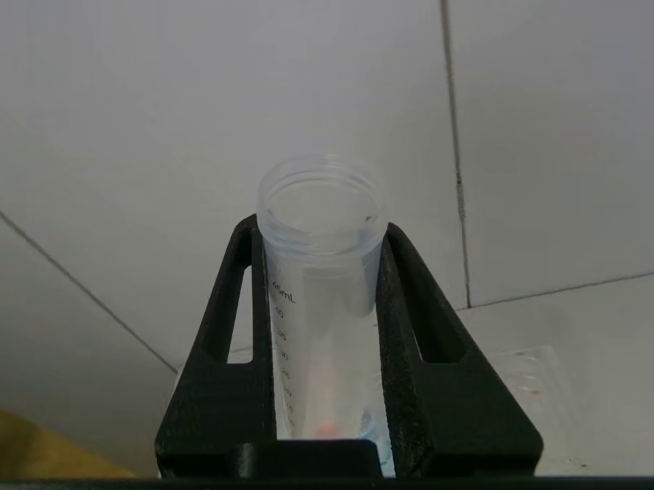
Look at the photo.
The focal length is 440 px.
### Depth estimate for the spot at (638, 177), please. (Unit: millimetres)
about 411 millimetres

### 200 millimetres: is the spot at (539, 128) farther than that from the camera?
yep

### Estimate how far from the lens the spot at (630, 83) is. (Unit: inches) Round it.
about 13 inches

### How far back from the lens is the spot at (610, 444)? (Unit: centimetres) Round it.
about 43 centimetres

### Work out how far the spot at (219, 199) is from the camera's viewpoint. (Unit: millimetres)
about 394 millimetres

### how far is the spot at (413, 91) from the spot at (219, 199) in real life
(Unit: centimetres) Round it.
about 19 centimetres

